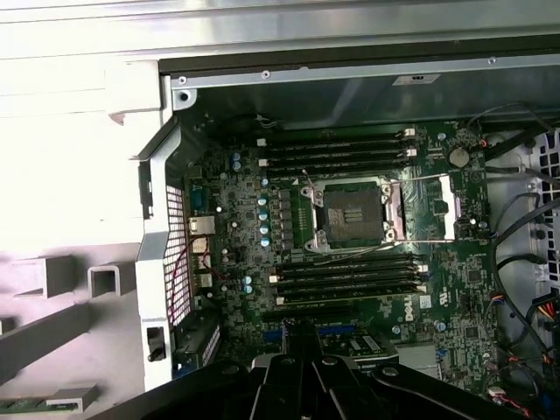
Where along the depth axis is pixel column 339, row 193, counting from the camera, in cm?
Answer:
35.2 cm
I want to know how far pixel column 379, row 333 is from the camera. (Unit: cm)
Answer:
34.8 cm
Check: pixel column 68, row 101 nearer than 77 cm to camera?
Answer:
yes
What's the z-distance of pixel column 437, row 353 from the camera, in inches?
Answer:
13.8 in
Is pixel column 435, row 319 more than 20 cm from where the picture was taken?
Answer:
yes
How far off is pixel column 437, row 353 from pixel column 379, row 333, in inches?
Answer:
2.5 in
